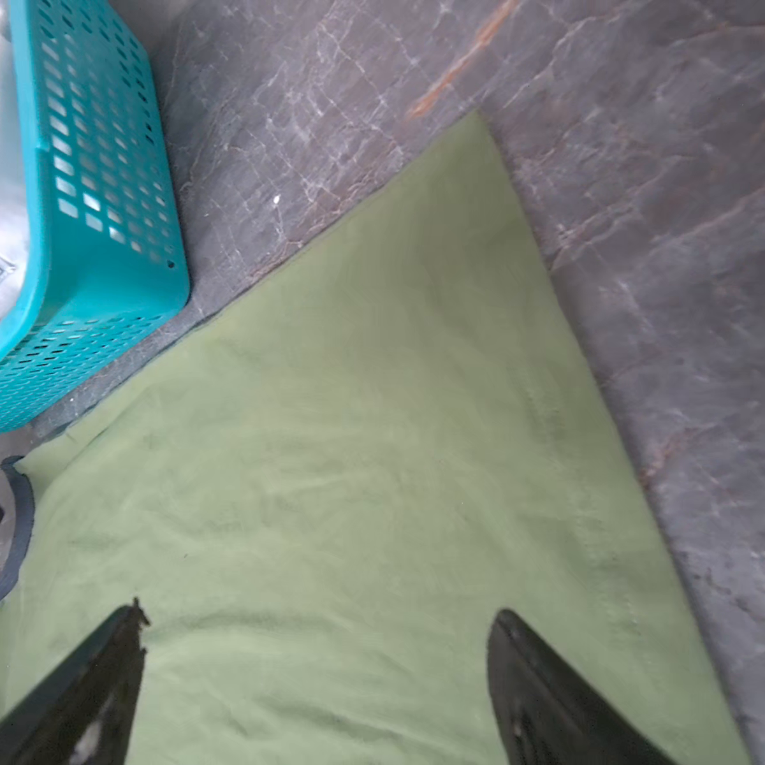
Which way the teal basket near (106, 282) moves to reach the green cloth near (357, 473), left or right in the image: right.
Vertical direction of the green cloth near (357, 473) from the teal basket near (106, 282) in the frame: down
